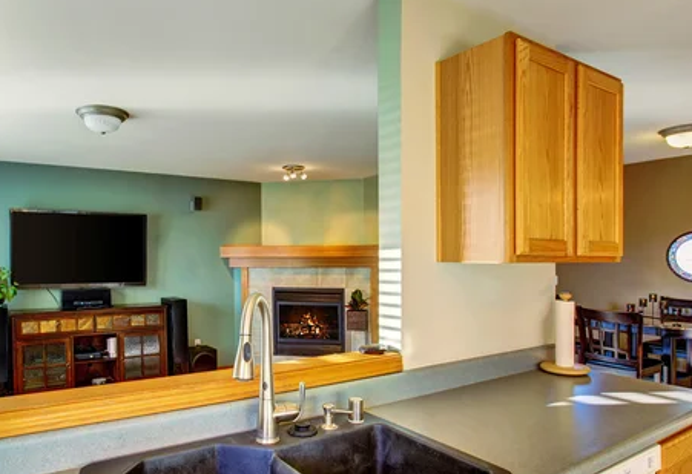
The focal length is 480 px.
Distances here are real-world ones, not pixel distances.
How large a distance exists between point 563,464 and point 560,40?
76.9 inches

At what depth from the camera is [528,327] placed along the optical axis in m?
2.21

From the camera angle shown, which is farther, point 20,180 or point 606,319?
point 20,180

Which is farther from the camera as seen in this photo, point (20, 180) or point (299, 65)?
point (20, 180)

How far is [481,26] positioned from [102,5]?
5.06 ft

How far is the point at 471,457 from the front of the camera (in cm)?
119

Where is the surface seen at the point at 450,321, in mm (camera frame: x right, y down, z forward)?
(397, 329, 1874)

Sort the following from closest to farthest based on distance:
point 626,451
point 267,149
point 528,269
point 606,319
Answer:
1. point 626,451
2. point 528,269
3. point 606,319
4. point 267,149

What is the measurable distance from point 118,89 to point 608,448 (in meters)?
2.92

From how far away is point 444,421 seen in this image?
1.45 metres

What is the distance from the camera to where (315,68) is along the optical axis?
260 cm

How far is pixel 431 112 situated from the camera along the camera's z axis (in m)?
1.84

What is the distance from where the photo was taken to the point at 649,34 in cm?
236

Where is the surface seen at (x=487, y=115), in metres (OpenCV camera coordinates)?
(0.46, -0.40, 1.67)

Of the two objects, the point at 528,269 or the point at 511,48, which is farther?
the point at 528,269

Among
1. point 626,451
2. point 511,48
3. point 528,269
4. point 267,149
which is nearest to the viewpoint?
point 626,451

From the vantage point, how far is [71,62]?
239cm

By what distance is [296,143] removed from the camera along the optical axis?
4266 mm

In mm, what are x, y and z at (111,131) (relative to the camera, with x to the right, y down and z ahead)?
(-1642, -736, 3252)

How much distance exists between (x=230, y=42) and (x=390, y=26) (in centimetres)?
83

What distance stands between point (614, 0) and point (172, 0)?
5.69ft

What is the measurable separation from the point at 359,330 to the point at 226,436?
13.5ft

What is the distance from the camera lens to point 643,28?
229cm
